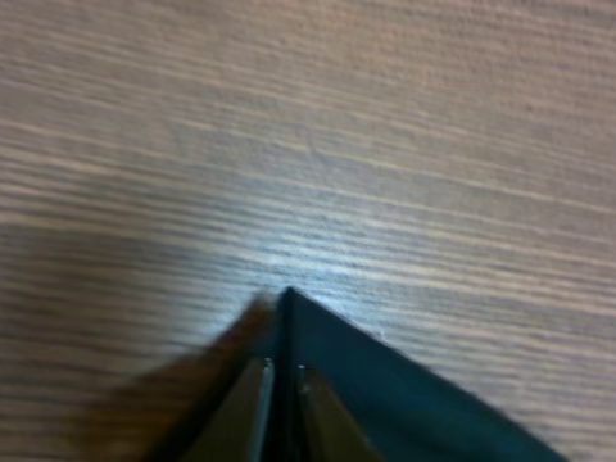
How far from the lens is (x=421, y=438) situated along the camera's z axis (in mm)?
142

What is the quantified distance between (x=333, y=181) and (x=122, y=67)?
8.0 cm

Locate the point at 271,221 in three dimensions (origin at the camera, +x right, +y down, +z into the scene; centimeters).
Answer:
(-1.2, -0.3, 13.8)

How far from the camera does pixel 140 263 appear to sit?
0.403 feet

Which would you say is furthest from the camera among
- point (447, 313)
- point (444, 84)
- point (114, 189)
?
point (444, 84)

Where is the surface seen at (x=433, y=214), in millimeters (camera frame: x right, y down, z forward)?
(46, -6, 157)

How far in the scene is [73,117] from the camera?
126mm

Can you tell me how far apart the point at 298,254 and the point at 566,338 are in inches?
4.30

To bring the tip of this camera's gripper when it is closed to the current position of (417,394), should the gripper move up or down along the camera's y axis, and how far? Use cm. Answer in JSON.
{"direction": "down", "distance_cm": 2.2}

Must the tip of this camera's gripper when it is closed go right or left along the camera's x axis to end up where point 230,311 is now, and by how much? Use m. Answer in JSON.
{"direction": "left", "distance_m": 0.018}

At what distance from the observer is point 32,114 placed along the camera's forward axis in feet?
0.404

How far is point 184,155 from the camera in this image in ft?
0.440

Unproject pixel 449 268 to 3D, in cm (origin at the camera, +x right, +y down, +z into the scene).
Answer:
(5.1, 1.4, 15.4)

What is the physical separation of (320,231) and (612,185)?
0.138 metres

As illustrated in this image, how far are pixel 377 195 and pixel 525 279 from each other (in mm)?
66

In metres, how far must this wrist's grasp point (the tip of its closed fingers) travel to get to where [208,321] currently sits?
0.039

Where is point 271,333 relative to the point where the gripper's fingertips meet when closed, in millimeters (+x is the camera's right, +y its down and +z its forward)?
(-6, -2, 35)

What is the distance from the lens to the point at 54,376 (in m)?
0.110

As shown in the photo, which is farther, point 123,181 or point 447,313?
point 447,313

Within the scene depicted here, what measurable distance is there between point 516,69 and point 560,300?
10.0cm

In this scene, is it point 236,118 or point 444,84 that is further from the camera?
point 444,84

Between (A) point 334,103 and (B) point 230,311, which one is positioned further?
(A) point 334,103

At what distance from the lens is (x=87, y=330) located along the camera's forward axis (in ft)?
0.376

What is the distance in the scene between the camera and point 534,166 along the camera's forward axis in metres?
0.176

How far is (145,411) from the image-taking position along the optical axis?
0.115 m

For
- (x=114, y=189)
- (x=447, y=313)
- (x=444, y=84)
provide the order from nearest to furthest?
(x=114, y=189)
(x=447, y=313)
(x=444, y=84)

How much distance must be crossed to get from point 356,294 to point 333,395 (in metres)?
0.068
